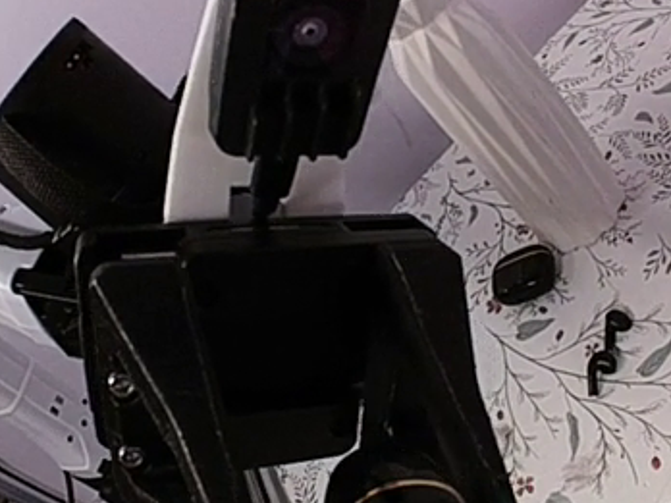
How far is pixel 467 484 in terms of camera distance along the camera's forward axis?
0.414 ft

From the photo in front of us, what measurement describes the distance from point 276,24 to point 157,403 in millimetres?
80

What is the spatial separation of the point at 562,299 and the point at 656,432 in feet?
0.464

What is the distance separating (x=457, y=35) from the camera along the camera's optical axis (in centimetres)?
38.1

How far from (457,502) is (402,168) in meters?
0.700

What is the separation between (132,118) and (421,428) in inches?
5.65

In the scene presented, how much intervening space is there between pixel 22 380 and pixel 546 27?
0.707 meters

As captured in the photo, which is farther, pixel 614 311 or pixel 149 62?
pixel 149 62

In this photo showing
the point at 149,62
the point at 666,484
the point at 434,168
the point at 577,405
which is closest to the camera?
the point at 666,484

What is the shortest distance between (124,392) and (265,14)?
9.1cm

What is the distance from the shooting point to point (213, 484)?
111mm

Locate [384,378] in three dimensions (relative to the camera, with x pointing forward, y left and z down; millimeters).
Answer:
(173, -13, 34)

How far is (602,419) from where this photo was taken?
0.382 meters

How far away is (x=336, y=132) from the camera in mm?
157

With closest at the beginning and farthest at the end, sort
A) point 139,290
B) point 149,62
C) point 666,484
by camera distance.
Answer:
point 139,290
point 666,484
point 149,62

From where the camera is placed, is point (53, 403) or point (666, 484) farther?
point (53, 403)

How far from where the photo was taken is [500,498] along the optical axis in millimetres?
121

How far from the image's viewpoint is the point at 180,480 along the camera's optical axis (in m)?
0.152

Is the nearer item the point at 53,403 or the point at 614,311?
the point at 614,311

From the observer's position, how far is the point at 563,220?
18.33 inches

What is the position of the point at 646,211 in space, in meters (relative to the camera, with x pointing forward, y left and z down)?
(0.455, -0.233, -0.031)

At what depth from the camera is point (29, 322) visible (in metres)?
0.286

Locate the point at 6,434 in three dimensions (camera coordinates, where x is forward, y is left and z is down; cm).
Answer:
(74.5, 42.0, 22.7)
